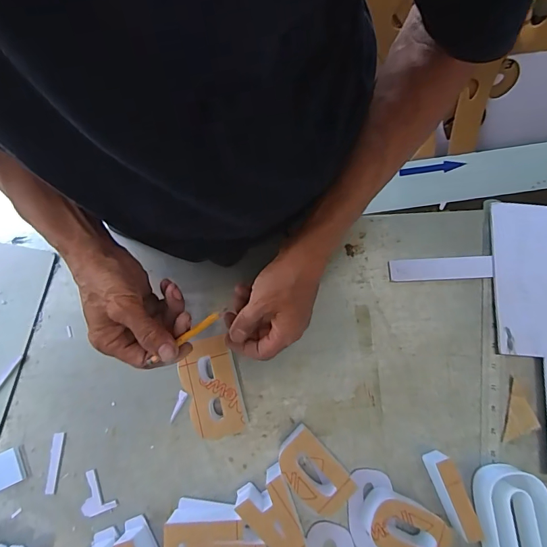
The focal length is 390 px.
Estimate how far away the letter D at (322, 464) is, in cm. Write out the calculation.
Endpoints: (283, 442), (342, 505)
Physical size ~ 9.7 cm
Size in the image = sqrt((342 - 283)**2 + (505 - 442)**2) = 86 px
Depth = focal length * physical size / size in the image = 390 * 9.7 / 86 = 44.0 cm
